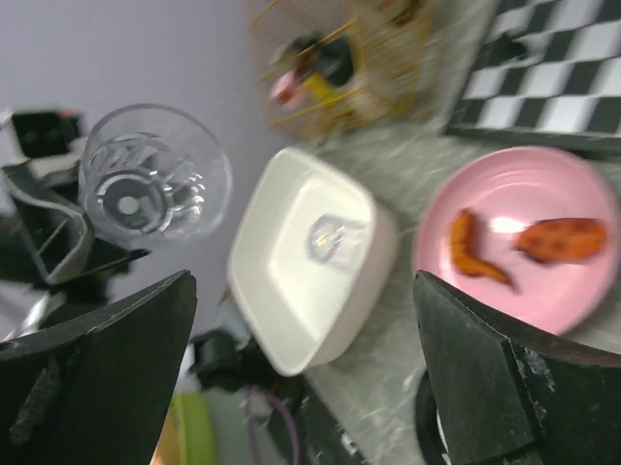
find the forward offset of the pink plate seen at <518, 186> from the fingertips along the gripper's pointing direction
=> Approximately 0.206 m.
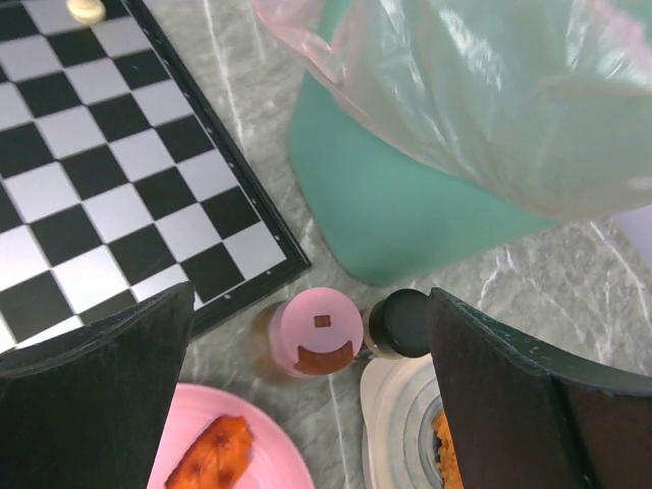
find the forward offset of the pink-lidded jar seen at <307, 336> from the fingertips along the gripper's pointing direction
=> Approximately 0.016 m.
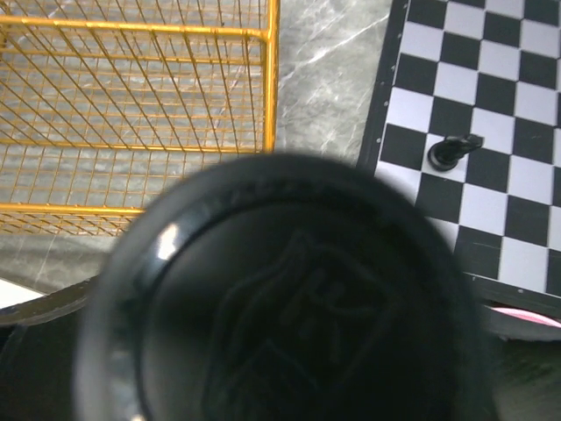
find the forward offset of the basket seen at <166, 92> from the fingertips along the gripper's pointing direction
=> Approximately 0.196 m.
